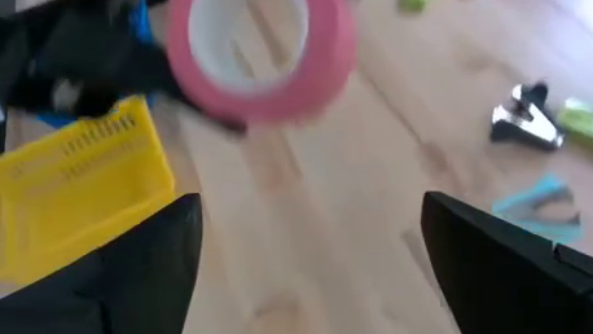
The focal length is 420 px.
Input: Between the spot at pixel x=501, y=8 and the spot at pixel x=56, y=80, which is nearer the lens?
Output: spot at pixel x=56, y=80
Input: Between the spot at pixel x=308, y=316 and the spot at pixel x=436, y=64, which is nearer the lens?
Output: spot at pixel x=308, y=316
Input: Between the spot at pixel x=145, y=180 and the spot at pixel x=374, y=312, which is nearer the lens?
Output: spot at pixel x=374, y=312
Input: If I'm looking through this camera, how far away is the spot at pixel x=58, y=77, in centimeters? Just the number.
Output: 16.7
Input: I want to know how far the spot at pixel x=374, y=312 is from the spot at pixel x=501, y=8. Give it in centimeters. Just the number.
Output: 34.6
